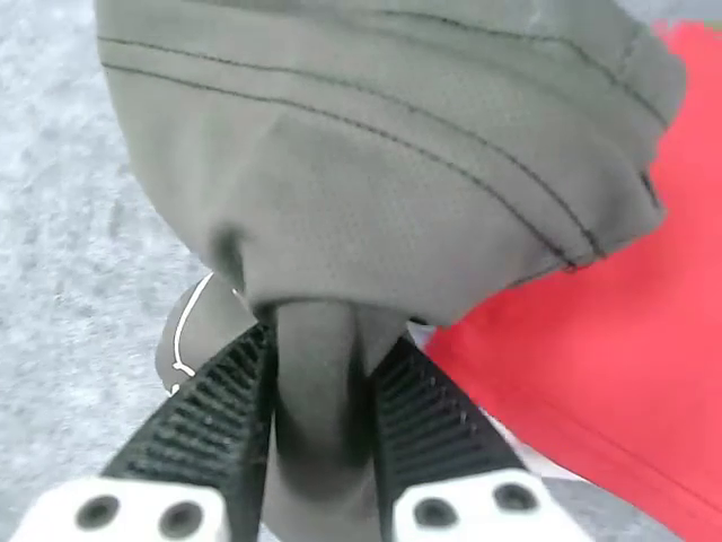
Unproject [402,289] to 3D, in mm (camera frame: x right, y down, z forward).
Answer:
(9, 5, 97)

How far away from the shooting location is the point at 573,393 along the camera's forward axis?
20.6cm

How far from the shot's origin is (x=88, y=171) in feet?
0.809

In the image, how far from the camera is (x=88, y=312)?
0.260 metres

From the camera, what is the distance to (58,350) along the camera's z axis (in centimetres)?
26.4

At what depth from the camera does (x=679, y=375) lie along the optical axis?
199 mm

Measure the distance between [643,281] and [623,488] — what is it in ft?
0.277

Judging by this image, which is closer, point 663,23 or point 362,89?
point 362,89

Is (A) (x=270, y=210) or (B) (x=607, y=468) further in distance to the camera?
(B) (x=607, y=468)

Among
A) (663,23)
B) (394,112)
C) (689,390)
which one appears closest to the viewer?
(394,112)

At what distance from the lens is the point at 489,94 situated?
3.46 inches

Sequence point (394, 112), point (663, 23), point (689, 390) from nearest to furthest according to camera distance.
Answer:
point (394, 112) → point (689, 390) → point (663, 23)

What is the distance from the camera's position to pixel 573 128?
9.1 cm

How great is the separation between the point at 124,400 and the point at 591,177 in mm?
255

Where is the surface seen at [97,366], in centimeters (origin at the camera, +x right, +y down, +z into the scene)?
(-13.3, 5.2, 26.6)

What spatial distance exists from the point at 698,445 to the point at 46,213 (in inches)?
12.00

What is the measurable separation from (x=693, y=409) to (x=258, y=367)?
7.12 inches

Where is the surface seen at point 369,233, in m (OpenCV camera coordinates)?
(0.003, -0.006, 0.095)

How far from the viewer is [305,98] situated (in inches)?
3.72

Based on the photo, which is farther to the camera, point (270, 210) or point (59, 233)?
point (59, 233)

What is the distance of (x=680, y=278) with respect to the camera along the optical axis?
19.4cm

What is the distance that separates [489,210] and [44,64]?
0.777 ft

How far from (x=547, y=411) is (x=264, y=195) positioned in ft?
0.535
